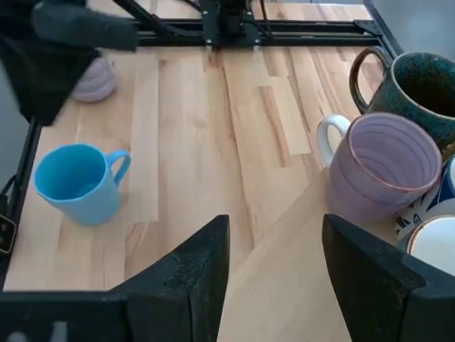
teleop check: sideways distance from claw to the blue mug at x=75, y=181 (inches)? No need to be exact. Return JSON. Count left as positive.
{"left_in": 11}
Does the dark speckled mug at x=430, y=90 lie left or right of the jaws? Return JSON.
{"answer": "right"}
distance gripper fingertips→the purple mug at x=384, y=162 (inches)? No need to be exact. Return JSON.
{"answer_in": 10}
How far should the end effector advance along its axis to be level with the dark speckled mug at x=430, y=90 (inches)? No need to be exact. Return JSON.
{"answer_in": 11}
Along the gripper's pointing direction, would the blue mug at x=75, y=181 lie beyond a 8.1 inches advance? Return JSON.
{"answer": true}
